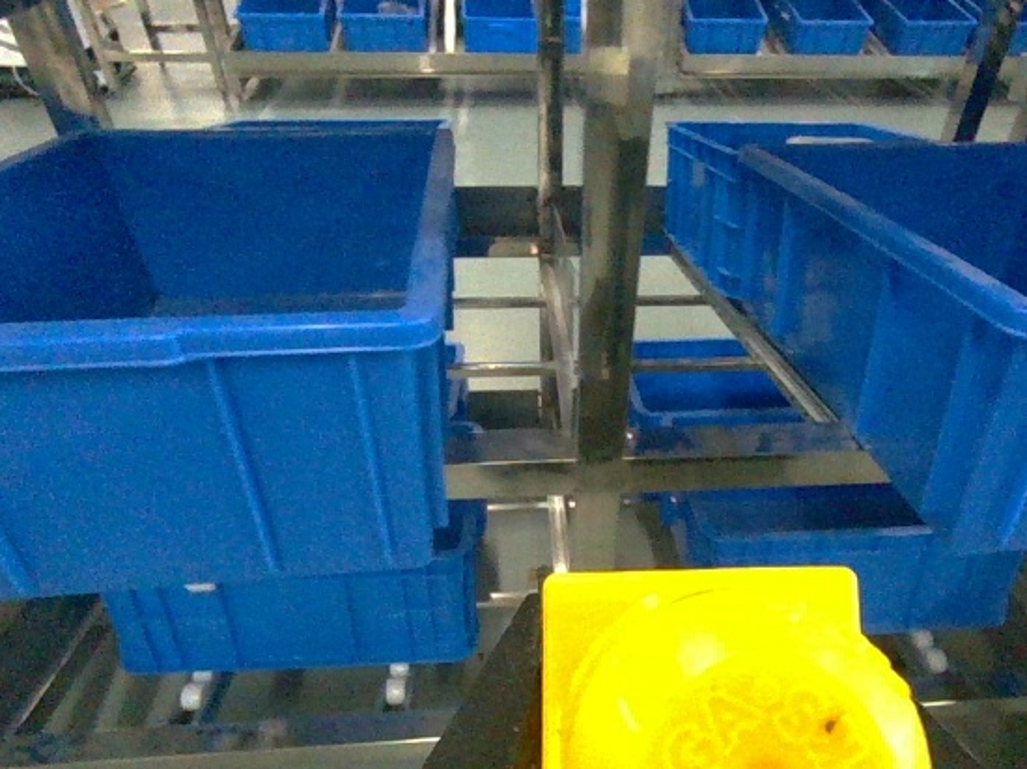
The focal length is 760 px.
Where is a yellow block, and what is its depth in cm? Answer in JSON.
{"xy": [732, 740], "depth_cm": 6.2}
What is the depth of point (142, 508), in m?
0.407
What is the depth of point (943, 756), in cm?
7.1
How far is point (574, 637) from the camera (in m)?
0.077
